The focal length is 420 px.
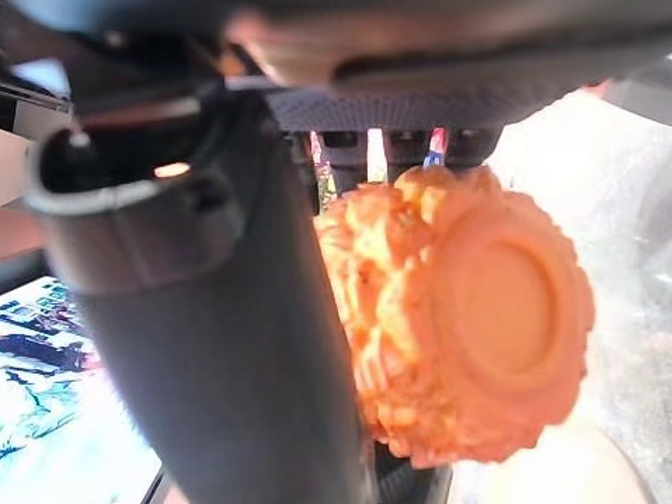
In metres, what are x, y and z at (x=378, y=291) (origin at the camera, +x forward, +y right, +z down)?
(0.099, 0.010, 0.009)

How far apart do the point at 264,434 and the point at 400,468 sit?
7.3 centimetres

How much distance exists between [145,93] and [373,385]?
7.0 centimetres

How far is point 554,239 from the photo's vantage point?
0.105m

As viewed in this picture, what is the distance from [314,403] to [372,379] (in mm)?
29

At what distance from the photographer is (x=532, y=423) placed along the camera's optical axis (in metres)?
0.099

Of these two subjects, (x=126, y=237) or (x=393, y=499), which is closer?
(x=126, y=237)

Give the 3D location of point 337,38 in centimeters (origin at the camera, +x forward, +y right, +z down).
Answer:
(4.9, 0.0, -2.5)

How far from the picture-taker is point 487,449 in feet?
0.319

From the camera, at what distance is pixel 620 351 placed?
0.594 metres

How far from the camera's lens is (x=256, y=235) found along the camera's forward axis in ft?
0.173

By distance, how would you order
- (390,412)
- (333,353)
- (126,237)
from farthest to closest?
(390,412)
(333,353)
(126,237)

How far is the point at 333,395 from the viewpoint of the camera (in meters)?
0.069

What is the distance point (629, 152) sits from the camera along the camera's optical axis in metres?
0.650

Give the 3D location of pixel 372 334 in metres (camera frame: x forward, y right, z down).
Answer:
(0.095, 0.008, 0.019)

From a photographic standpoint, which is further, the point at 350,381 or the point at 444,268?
the point at 444,268

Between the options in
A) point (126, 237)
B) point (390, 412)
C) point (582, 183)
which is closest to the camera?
point (126, 237)

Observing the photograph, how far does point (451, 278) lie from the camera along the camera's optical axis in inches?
3.92

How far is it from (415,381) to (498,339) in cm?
2.5

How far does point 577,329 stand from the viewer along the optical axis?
101 mm

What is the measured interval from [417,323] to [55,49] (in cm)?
7.7

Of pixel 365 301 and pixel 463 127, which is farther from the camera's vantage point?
pixel 365 301
